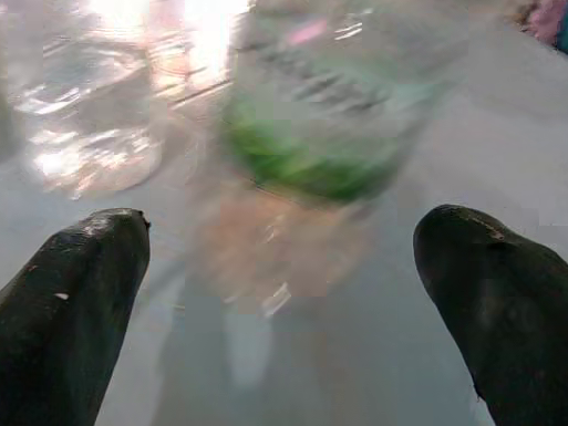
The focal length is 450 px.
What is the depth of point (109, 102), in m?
0.178
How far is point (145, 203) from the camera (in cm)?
19.8
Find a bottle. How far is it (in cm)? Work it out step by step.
Location: (62, 6)
Edges: (5, 73), (143, 48)
Size in the image = √((143 − 5)² + (73 − 48)²) = 140 px
Physical size ≈ 5.0 cm
Depth = focal length × physical size ÷ size in the image = 450 × 5.0 ÷ 140 = 16.1 cm
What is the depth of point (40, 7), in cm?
14.7
